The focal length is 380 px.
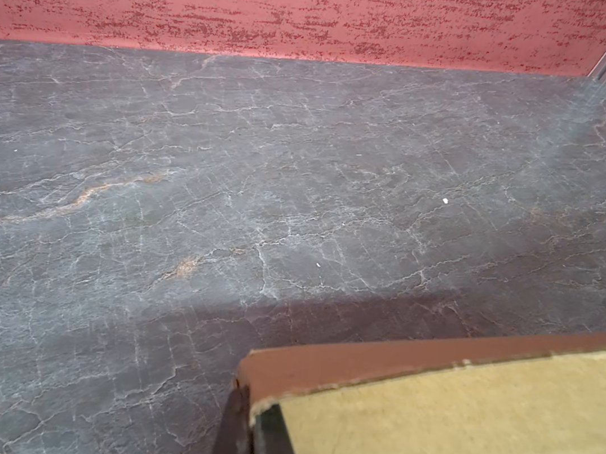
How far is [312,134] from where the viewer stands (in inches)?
17.44

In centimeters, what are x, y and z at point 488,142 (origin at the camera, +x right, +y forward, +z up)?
(22.9, 51.3, 10.3)

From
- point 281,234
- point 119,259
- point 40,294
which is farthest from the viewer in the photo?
point 281,234

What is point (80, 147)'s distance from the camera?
0.34m

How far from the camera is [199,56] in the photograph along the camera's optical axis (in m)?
0.50

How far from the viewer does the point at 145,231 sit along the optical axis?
0.991 feet

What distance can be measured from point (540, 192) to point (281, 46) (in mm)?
385

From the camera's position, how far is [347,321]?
298 millimetres

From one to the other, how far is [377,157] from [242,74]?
0.21 m

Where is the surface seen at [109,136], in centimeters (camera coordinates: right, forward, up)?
(-20.1, 36.3, 8.8)

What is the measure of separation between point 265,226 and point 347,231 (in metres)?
0.07

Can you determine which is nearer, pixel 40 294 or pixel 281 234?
pixel 40 294

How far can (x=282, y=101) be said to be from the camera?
1.558 feet

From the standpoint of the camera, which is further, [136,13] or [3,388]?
[136,13]

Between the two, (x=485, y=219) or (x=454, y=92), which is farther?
(x=454, y=92)

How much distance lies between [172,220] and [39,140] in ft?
0.54

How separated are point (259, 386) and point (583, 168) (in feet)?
1.84

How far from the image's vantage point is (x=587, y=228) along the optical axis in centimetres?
43.9

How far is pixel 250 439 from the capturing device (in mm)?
79

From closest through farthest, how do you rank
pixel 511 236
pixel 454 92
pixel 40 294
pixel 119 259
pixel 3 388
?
pixel 3 388 → pixel 40 294 → pixel 119 259 → pixel 511 236 → pixel 454 92

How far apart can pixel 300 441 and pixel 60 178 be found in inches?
11.92

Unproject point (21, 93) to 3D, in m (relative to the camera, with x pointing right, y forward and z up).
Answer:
(-0.313, 0.372, 0.138)

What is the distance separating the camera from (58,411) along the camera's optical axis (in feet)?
0.69
